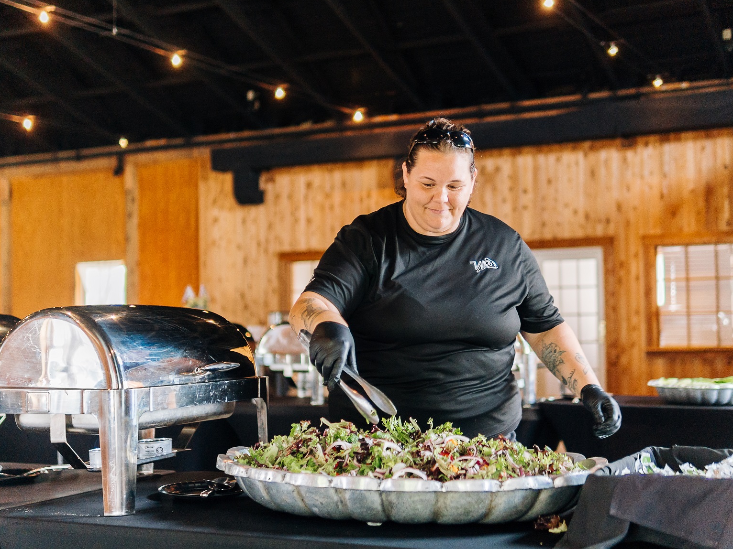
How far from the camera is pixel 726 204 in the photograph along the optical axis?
7.15 meters

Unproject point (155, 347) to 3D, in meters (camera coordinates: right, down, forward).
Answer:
(-0.42, 0.15, 1.62)

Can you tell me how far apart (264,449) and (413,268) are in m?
0.57

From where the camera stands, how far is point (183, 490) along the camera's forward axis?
1559 millimetres

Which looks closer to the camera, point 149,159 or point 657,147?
point 657,147

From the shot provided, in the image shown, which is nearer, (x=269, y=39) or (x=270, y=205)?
(x=269, y=39)

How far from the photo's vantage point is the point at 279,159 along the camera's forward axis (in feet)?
28.4

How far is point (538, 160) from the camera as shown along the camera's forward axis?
7.87 m

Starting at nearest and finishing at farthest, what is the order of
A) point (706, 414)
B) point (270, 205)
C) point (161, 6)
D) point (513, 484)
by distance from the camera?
point (513, 484) < point (706, 414) < point (161, 6) < point (270, 205)

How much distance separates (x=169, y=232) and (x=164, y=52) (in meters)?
2.93

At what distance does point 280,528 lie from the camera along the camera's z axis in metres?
1.26

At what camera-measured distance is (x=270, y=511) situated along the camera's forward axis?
1.40 m

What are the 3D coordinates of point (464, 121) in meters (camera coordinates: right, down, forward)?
(0.99, -1.54, 8.18)

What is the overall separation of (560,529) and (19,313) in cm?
1058

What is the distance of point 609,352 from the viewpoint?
24.7 ft

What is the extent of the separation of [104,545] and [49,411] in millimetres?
320

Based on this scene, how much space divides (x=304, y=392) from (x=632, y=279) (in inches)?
177

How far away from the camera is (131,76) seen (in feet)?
28.4

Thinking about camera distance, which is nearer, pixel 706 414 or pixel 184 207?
pixel 706 414

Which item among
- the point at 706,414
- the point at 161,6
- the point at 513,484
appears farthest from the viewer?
the point at 161,6

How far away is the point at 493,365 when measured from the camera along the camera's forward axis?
185 cm

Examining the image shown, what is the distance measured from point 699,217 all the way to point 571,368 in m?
6.03

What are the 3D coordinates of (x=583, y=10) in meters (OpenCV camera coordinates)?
(1.70, -2.08, 6.36)
